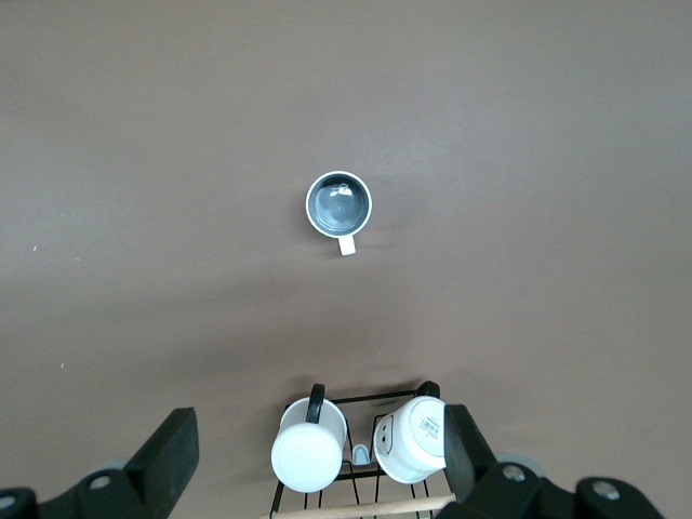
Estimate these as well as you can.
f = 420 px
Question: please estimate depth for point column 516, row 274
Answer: The camera is 24.3 inches from point column 516, row 274.

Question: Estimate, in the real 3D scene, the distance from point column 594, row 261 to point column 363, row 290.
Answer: Estimated: 13.5 inches.

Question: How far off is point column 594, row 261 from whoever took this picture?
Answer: Approximately 24.2 inches.

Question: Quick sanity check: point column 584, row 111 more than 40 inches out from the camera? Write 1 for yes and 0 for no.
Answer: 0

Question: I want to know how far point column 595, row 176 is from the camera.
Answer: Somewhere near 23.6 inches.

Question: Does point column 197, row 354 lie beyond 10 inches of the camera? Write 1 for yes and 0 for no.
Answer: 1

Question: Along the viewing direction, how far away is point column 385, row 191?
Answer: 23.8 inches from the camera.

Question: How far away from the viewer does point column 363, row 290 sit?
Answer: 24.4 inches or so.

